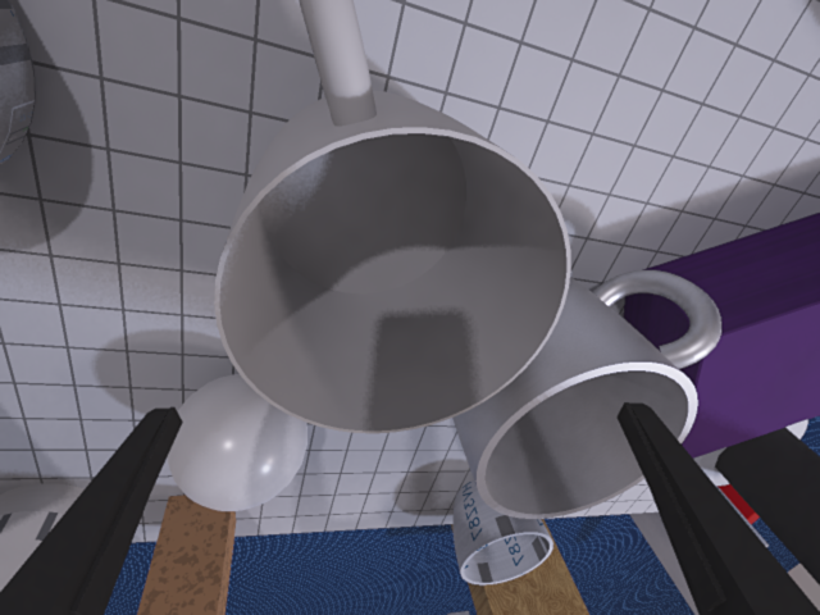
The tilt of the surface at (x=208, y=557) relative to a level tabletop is 90 degrees.
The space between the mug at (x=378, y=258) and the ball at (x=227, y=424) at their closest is 1.5 in.
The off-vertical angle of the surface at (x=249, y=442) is 40 degrees.
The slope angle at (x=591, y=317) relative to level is 88 degrees.
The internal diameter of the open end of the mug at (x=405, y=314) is 3.4 in.
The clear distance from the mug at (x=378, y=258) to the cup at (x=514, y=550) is 6.1 in.
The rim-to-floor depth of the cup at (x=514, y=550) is 1.7 in.
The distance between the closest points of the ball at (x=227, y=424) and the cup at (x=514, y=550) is 5.0 in.
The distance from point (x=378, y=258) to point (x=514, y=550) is 9.3 in.
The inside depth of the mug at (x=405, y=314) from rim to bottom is 2.9 in.
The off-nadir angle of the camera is 36 degrees.
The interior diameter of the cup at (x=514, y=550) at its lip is 2.2 in.
